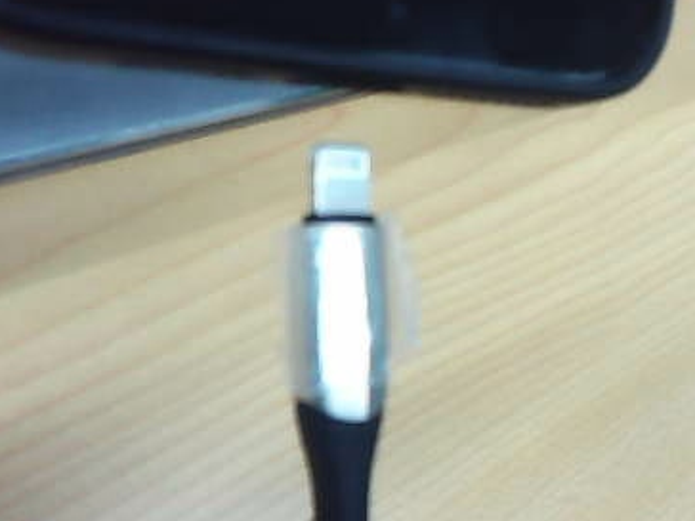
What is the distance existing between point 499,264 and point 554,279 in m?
0.02

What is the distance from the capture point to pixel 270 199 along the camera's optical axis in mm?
197

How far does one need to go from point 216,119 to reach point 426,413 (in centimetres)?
8.4

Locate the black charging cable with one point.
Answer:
(338, 470)

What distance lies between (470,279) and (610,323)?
5.4 centimetres

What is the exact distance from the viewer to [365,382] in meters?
0.08

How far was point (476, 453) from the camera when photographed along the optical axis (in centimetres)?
21.1

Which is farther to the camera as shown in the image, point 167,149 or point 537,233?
point 537,233

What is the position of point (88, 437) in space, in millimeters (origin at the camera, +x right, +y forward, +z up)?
(-46, 163, -32)

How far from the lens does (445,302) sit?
0.22m

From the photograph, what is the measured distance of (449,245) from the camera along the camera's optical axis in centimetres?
22.3

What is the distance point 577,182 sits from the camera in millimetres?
258

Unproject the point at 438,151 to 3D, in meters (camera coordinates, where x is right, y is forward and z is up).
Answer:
(0.024, 0.229, 0.029)

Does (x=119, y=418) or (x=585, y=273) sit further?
(x=585, y=273)

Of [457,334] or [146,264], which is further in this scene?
[457,334]

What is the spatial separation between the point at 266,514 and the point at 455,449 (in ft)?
0.17

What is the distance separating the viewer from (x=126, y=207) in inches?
7.01

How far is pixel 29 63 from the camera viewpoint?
15.4cm
